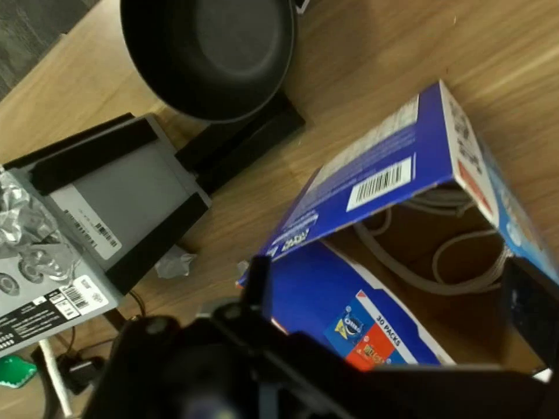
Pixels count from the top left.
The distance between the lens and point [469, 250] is 18.8 inches.
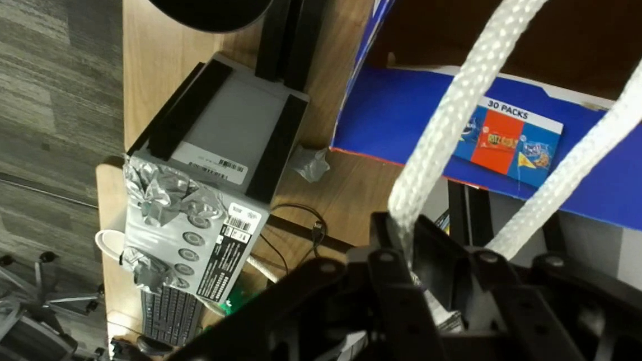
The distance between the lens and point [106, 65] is 59.2 inches.
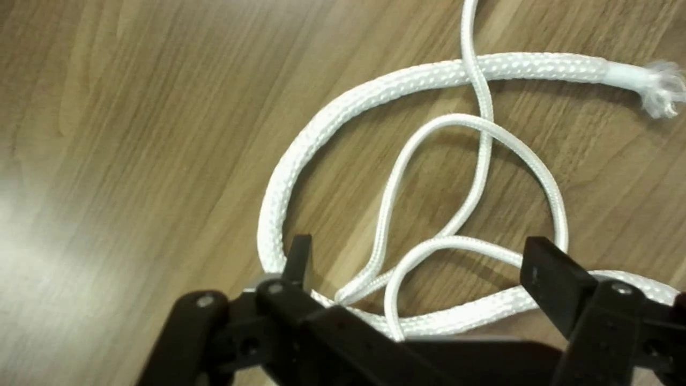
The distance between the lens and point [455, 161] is 8.7 inches.
